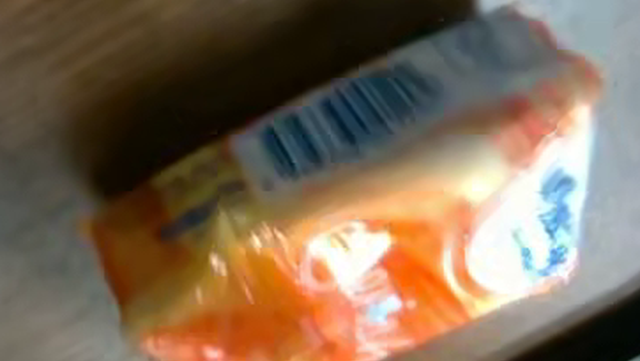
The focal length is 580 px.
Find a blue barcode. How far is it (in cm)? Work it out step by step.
Pixel: (319, 137)
Opposite edges: (271, 162), (429, 76)
Size in pixels = √((429 - 271)² + (162 - 76)²) = 180 px
True size ≈ 2.5 cm
Depth = focal length · true size / size in pixels = 580 · 2.5 / 180 = 8.1 cm
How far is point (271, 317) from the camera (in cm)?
8.3
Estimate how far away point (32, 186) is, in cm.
8.5
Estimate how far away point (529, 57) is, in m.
0.077
